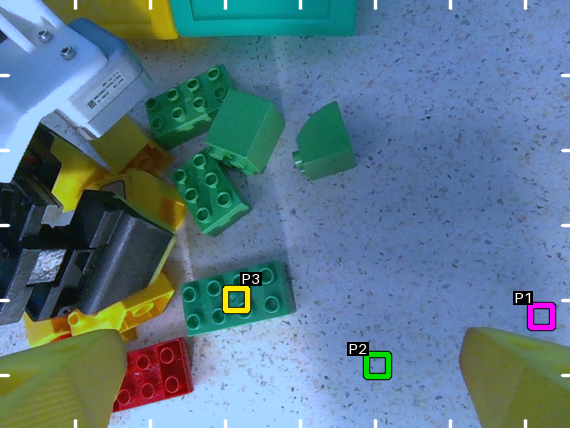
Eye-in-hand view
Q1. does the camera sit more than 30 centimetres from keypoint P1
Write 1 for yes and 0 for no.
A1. 0

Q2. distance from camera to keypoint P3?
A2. 20.1 centimetres

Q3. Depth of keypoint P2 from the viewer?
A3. 19.5 centimetres

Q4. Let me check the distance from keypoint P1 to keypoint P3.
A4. 16.4 centimetres

